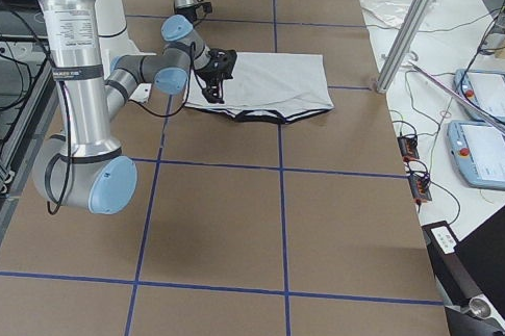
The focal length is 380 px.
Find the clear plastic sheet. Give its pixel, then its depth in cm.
(392, 0), 197.3 cm
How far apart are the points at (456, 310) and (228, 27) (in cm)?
133.5
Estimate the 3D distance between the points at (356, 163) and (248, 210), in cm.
40.6
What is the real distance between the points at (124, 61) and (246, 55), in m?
0.678
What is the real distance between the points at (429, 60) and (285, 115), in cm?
84.7
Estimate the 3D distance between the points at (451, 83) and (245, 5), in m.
0.954
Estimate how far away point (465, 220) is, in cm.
125.5
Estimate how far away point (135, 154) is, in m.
1.267
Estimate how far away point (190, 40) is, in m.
0.999
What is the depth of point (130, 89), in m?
0.998
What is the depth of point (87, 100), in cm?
68.3
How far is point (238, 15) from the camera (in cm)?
173.9
